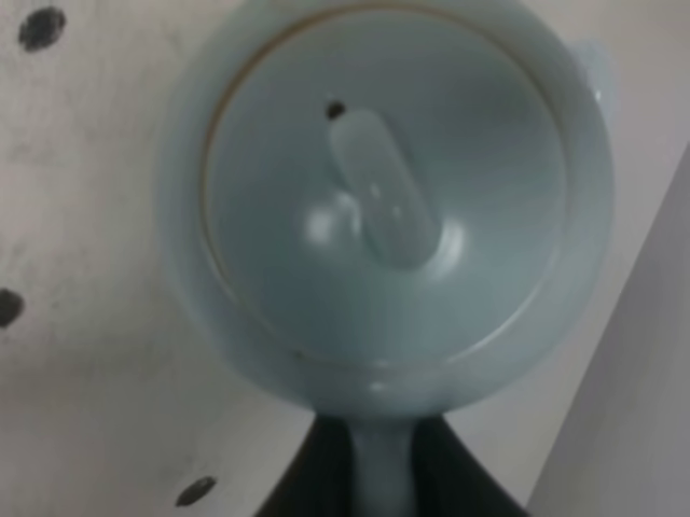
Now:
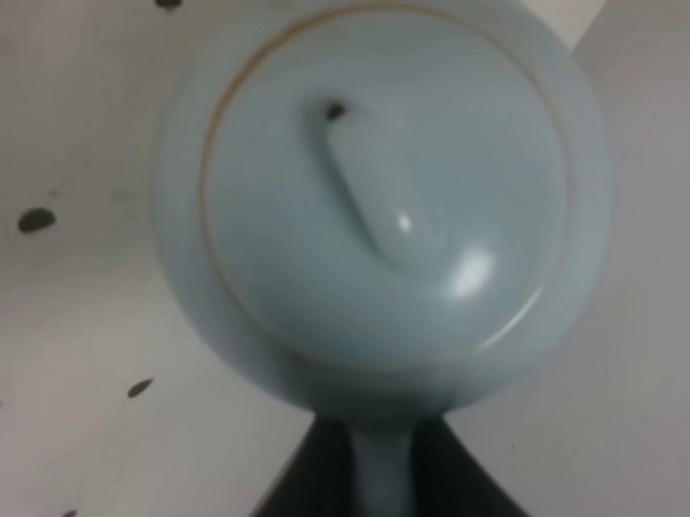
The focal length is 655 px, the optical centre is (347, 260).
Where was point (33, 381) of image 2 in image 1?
[240, 451]
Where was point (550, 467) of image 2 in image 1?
out of view
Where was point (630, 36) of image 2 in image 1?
out of view
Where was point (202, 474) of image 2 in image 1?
out of view
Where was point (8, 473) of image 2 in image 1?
out of view
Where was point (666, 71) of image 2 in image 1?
out of view
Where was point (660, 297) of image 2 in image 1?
out of view
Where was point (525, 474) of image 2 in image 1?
out of view
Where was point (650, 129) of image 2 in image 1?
out of view
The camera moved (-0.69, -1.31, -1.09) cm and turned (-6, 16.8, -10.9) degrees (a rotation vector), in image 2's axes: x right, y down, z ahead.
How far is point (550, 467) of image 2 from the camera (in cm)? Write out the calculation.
Same point in image 1: out of view, so can't triangulate
Depth ≈ 46.0 cm
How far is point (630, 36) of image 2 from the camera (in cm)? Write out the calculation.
Same point in image 1: out of view, so can't triangulate
Depth ≈ 41.4 cm
